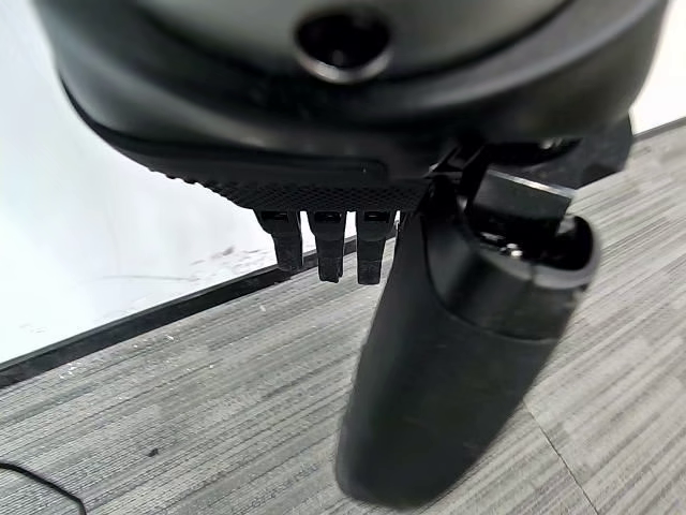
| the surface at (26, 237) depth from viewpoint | 0.33 metres. |
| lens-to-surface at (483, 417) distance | 0.07 metres. |
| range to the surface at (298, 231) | 0.14 metres. |
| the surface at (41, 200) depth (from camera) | 0.31 metres. |
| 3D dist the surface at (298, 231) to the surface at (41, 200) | 0.33 metres. |
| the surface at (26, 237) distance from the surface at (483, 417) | 0.46 metres. |
